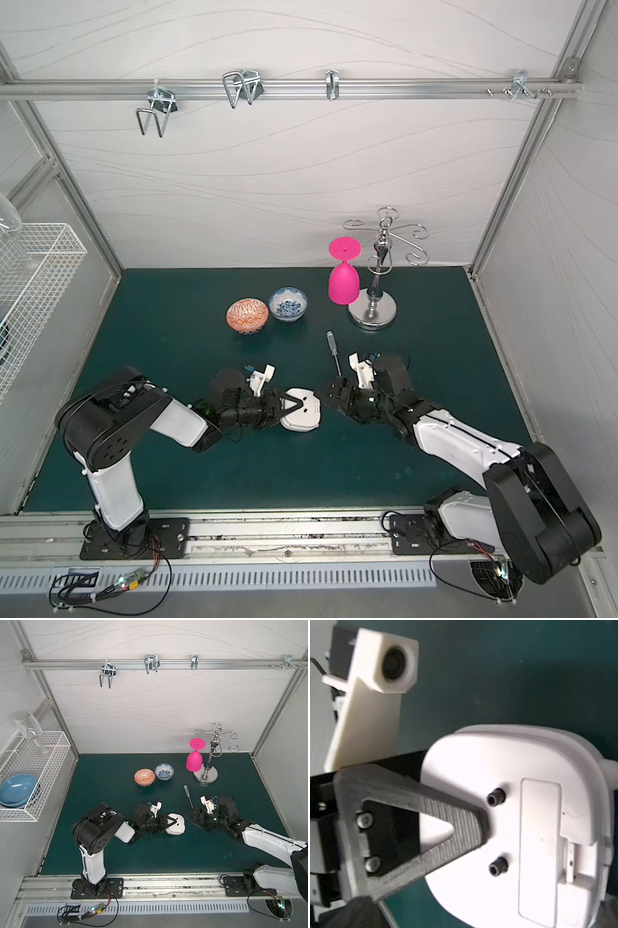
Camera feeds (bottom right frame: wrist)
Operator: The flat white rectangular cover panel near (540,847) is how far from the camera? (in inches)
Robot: about 5.0 in
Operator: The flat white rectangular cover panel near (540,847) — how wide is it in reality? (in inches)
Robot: about 0.7 in
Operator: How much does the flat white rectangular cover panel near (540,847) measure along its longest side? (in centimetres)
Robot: about 5.6 cm
